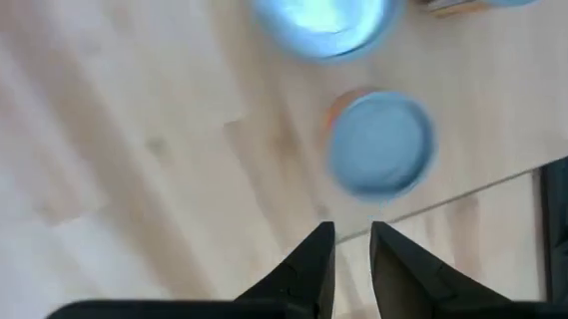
1. Vertical offset of the silvery-topped can seen at (349, 33) w.r.t. gripper axis, gripper frame. Roughly is fine.
Up 0.07 metres.
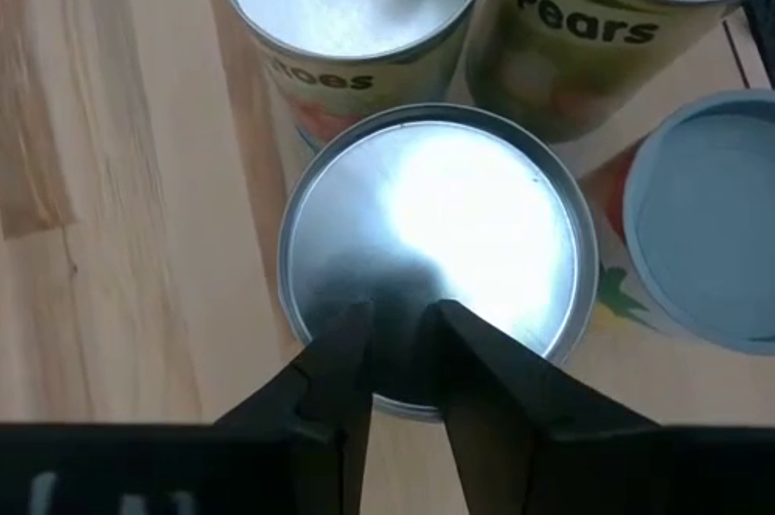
2. Vertical offset of the small can seen at (590, 20) w.r.t. gripper axis, gripper frame. Roughly is fine.
Up 0.06 metres.
